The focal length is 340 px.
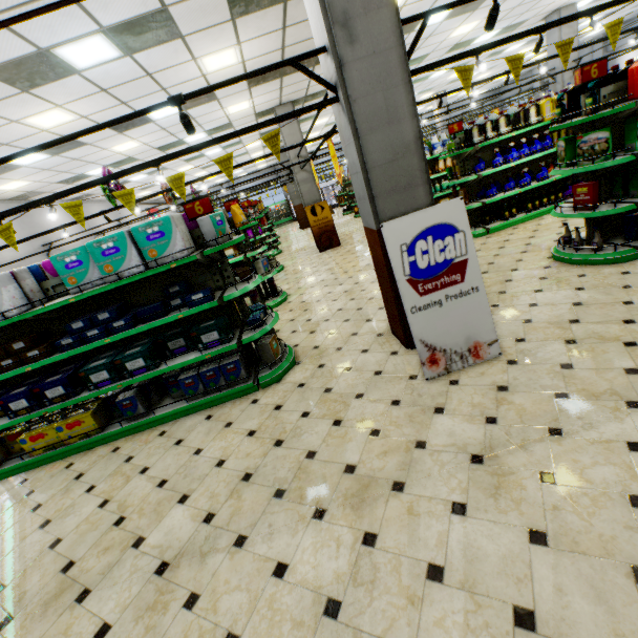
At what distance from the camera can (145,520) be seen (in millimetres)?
3009

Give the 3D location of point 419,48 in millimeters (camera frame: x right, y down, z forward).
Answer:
(3090, -8353, 10351)

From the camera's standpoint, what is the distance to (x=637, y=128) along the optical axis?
4180mm

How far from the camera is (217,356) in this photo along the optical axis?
15.3 ft

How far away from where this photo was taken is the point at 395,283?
3932mm

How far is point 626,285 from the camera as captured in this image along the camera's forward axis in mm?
4042

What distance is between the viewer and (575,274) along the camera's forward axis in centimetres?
470

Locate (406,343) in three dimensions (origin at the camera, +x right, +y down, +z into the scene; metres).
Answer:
(1.10, 0.31, 4.24)

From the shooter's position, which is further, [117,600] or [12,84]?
[12,84]

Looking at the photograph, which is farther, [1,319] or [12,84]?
[12,84]

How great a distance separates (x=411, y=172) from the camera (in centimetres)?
353

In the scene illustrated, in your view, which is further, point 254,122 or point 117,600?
point 254,122

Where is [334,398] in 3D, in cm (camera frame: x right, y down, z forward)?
(17, 90, 381)

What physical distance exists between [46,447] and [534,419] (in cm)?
570

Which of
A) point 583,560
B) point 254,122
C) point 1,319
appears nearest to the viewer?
point 583,560

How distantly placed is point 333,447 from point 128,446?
282cm

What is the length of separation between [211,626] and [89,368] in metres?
3.32

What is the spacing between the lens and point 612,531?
73.8 inches

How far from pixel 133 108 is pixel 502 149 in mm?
8336

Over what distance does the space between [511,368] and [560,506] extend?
1489mm

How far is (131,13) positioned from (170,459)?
18.9 ft

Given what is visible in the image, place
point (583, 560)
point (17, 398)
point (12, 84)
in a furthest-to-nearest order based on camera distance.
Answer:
point (12, 84) → point (17, 398) → point (583, 560)

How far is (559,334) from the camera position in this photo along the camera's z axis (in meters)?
3.60
